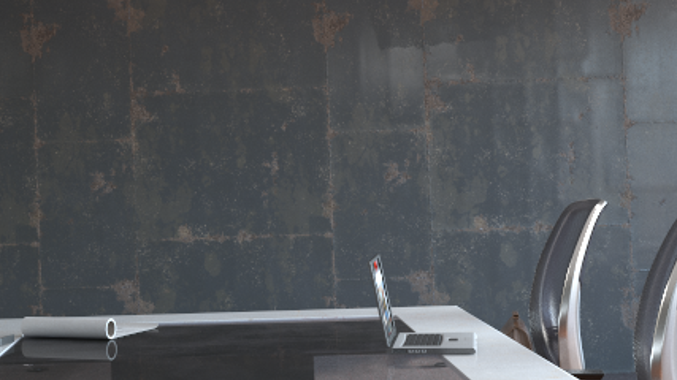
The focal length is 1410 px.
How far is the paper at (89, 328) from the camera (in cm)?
505.2
